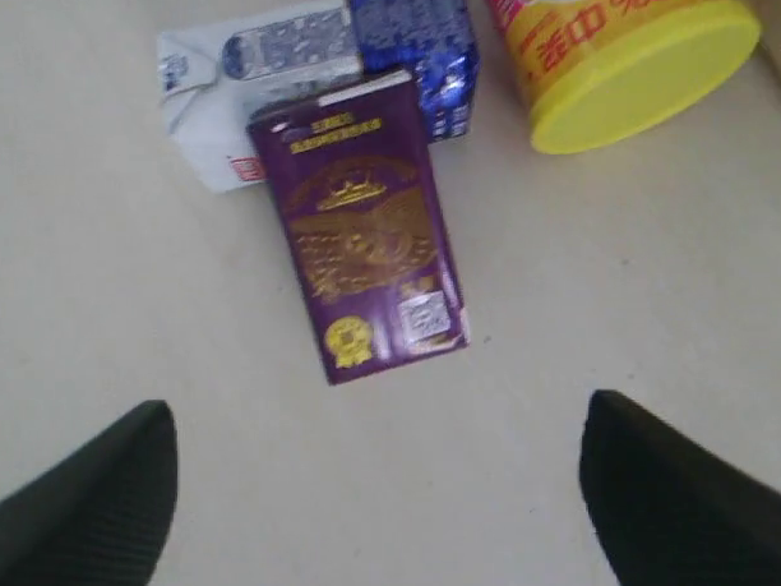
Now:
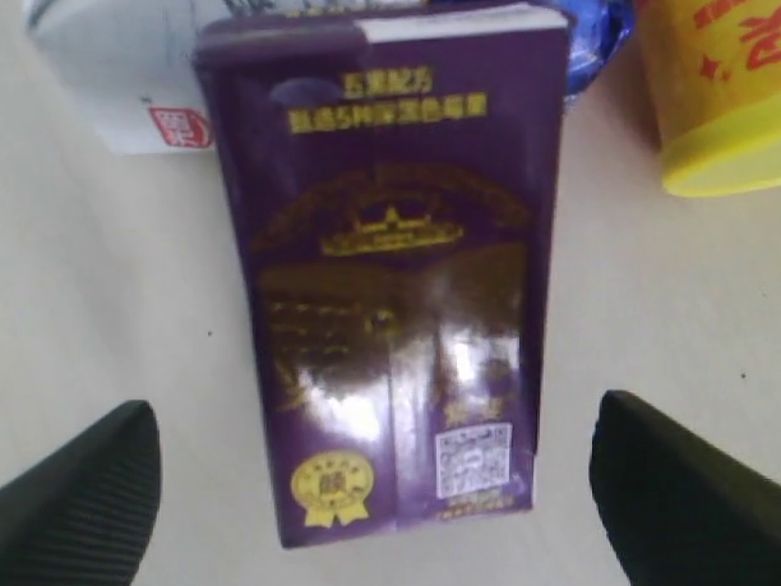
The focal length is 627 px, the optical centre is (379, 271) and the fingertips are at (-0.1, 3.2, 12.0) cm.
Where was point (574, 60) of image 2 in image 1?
[452, 88]
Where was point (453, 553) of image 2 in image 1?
[432, 383]
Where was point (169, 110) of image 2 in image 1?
[241, 160]
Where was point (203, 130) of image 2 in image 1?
[260, 168]
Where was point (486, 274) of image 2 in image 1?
[404, 206]
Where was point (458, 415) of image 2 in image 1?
[410, 289]
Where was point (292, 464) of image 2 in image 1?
[324, 328]
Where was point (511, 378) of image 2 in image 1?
[434, 263]
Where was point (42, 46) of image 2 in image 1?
[172, 138]
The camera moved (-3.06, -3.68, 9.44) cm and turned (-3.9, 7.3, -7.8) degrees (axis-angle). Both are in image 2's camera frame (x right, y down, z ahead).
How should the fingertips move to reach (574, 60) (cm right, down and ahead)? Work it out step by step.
In image 1: (452, 88)
Lens distortion: small
Without the rotation = (452, 88) rotated by (3.9, -7.3, 7.8) degrees = (400, 49)
Disparity in x = 400 - 574 = -174 px
Pixels from centre = 400 - 379 = 21 px
Depth = (focal length × move right - pixels from centre × move ahead) / disparity = (627 × (-3.06) - 21 × 9.44) / (-174) = (-1918.62 - 198.24) / (-174) = -2116.86 / (-174) = 12.2 cm
Right of the camera = (x - centre x) × depth / focal length = (574 - 379) × 12.2 / 627 = 3.8 cm
Down from the camera = (y - centre y) × depth / focal length = (60 - 271) × 12.2 / 627 = -4.1 cm
From the fingertips = (right, down, depth) - fingertips = (3.8, -4.1, 12.2) - (-0.1, 3.2, 12.0) = (3.9, -7.3, 0.2) cm
Between the fingers? no
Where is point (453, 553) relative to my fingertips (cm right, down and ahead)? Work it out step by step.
In image 1: (432, 383)
Lens distortion: small
Without the rotation = (432, 383) rotated by (3.9, -7.3, 7.8) degrees = (339, 340)
Disparity in y = 340 - 553 = -213 px
Pixels from centre = 340 - 271 = 69 px
Depth = (focal length × move down - pixels from centre × move ahead) / disparity = (627 × (-3.68) - 69 × 9.44) / (-213) = (-2307.36 - 651.36) / (-213) = -2958.72 / (-213) = 13.9 cm
Right of the camera = (x - centre x) × depth / focal length = (453 - 379) × 13.9 / 627 = 1.6 cm
Down from the camera = (y - centre y) × depth / focal length = (553 - 271) × 13.9 / 627 = 6.3 cm
From the fingertips = (right, down, depth) - fingertips = (1.6, 6.3, 13.9) - (-0.1, 3.2, 12.0) = (1.7, 3.1, 1.9) cm
Between the fingers? no
